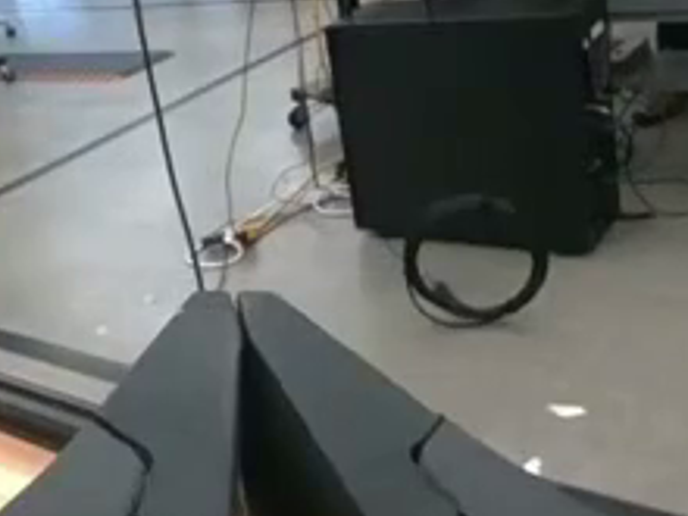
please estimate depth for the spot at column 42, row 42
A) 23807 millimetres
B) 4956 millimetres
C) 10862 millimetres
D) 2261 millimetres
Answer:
B)
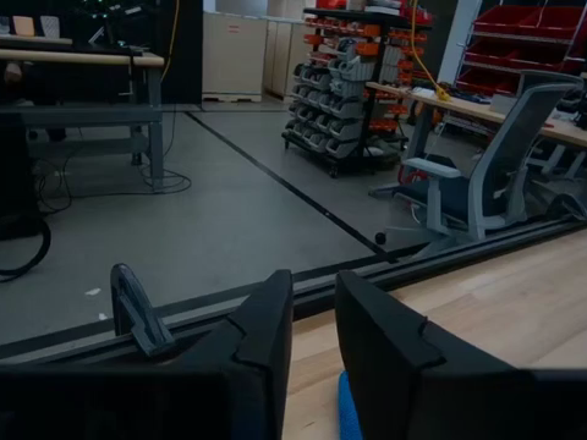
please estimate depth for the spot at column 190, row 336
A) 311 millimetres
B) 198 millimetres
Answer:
A)
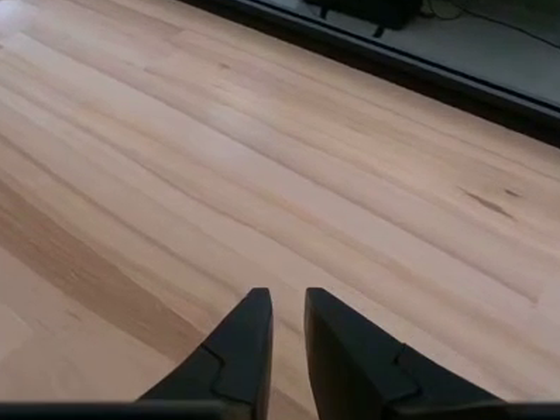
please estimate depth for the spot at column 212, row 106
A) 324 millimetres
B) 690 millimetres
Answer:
A)
